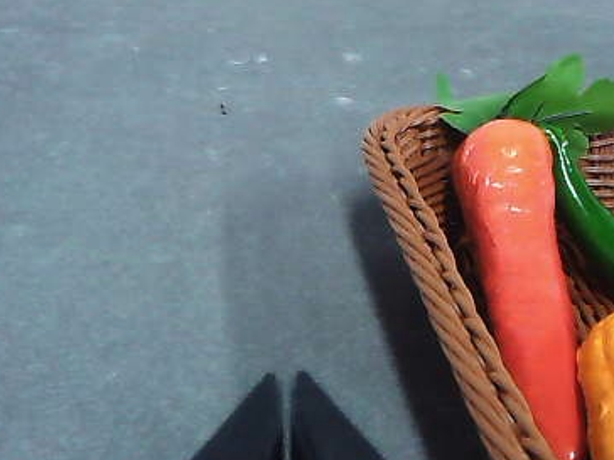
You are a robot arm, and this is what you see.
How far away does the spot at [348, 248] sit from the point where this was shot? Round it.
The spot at [348, 248] is at a depth of 36 centimeters.
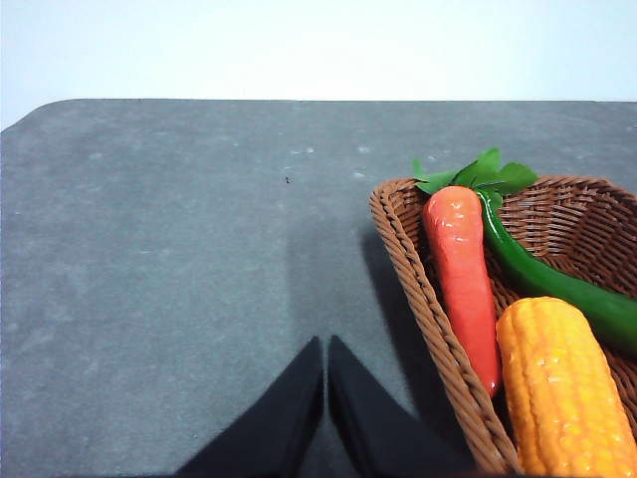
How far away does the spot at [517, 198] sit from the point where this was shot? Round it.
The spot at [517, 198] is at a depth of 34 centimeters.
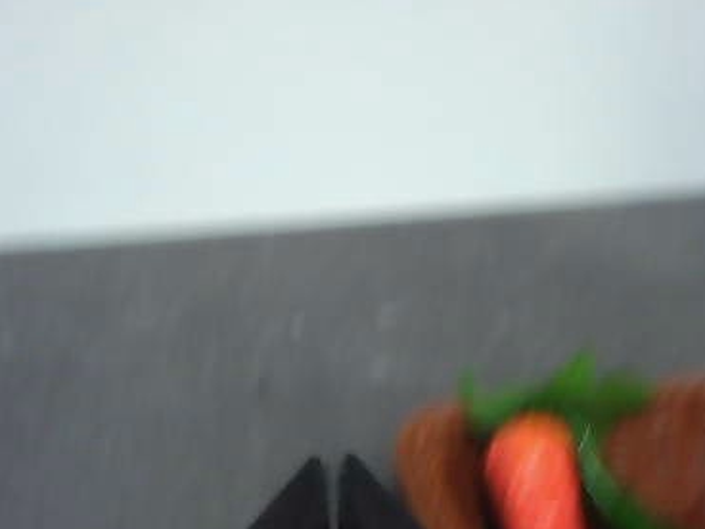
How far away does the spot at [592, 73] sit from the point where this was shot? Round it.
The spot at [592, 73] is at a depth of 79 centimeters.
